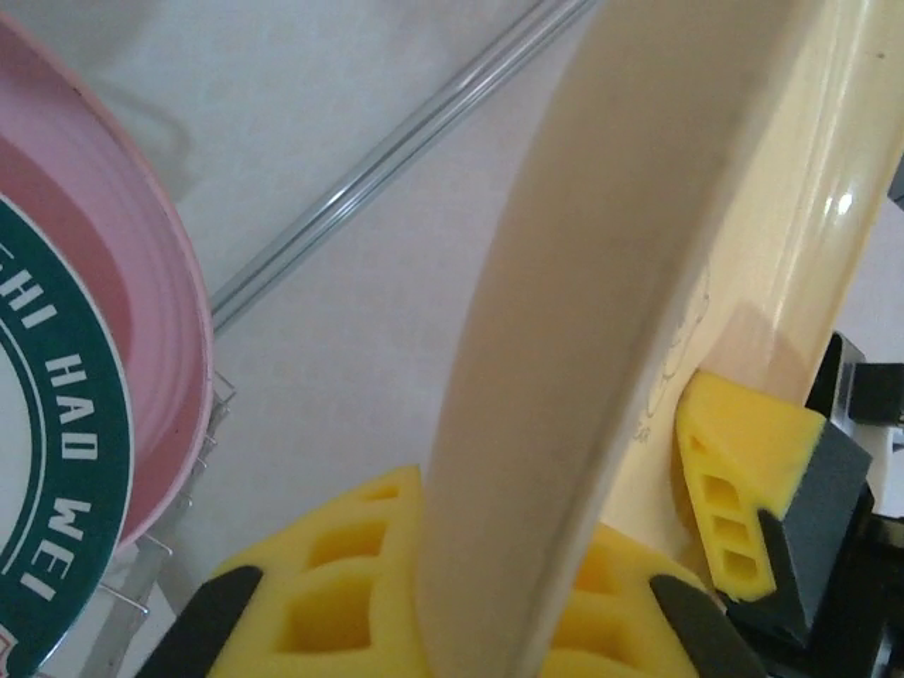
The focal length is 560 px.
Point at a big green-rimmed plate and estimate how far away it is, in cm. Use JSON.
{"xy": [64, 396], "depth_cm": 15.3}
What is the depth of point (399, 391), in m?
0.68
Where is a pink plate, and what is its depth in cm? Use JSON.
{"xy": [74, 170], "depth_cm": 15.1}
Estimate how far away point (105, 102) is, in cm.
40.9
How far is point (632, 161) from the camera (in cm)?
5.1
